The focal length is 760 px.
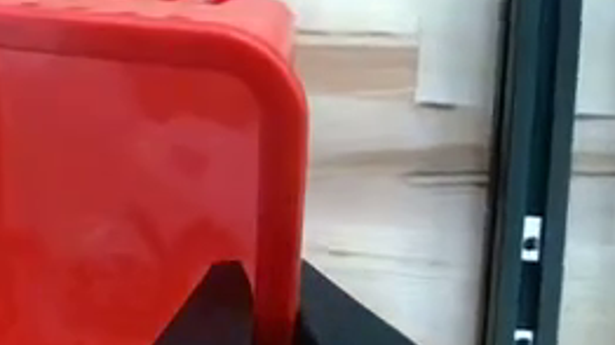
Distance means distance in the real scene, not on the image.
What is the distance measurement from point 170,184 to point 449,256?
0.146 metres

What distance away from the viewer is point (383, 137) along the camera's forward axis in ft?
0.904

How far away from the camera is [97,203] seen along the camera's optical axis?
15.7cm

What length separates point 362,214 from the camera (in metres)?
0.275

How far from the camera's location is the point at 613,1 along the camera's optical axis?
0.274 m

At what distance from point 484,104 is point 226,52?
21.6 centimetres

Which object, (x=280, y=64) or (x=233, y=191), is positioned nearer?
(x=280, y=64)

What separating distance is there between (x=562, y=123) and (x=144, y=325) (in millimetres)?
156

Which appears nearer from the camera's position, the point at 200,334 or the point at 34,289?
the point at 200,334

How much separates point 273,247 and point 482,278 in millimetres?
205

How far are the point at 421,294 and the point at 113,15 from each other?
8.57 inches

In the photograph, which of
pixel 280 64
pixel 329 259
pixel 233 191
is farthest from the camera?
pixel 329 259

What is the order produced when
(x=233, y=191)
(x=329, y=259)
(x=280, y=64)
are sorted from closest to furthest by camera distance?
1. (x=280, y=64)
2. (x=233, y=191)
3. (x=329, y=259)

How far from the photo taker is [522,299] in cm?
25.7

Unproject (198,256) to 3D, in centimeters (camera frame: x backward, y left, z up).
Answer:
(-15.8, 2.3, -1.8)

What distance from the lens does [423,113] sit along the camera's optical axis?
27.5 centimetres

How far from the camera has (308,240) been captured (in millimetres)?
274

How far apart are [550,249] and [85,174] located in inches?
6.33

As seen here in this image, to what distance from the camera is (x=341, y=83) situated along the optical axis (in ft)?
0.903

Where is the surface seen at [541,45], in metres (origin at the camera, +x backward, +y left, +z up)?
(-0.262, -0.075, 0.041)

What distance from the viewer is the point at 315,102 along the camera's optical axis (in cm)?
27.4

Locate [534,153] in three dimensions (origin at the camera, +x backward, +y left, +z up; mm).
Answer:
(-260, -72, 6)

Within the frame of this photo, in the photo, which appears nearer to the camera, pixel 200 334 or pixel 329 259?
pixel 200 334
